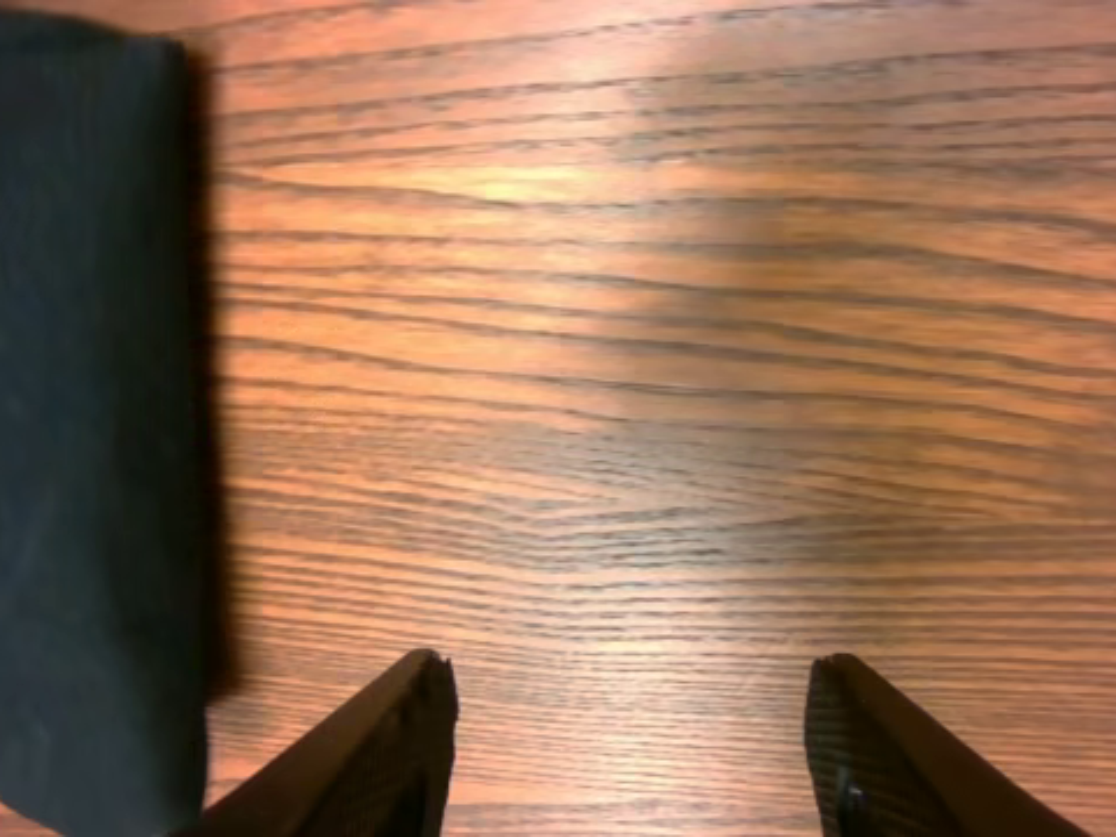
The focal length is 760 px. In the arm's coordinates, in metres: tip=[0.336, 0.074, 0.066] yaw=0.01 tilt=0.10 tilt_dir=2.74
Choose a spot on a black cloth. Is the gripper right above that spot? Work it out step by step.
Black cloth: pixel (47, 468)
Where the gripper would land: (662, 447)
Error right in the picture: about -0.143 m
Error up in the picture: about -0.010 m
Picture right, in the arm's axes = (cos(yaw), sin(yaw)) = (cos(0.01), sin(0.01)) = (1.000, 0.010)
Picture up, in the arm's axes = (-sin(yaw), cos(yaw)) = (-0.010, 1.000)
Move = error right * picture right + error up * picture up = -0.143 * (1.000, 0.010) + (-0.010) * (-0.010, 1.000) = (-0.143, -0.011) m
Goal = tip + move = (0.336, 0.074) + (-0.143, -0.011) = (0.193, 0.063) m
Length of the move = sqrt((-0.143)^2 + (-0.011)^2) = 0.143 m
Lined up (within 0.02 m)? 0.143 >= 0.02, so no
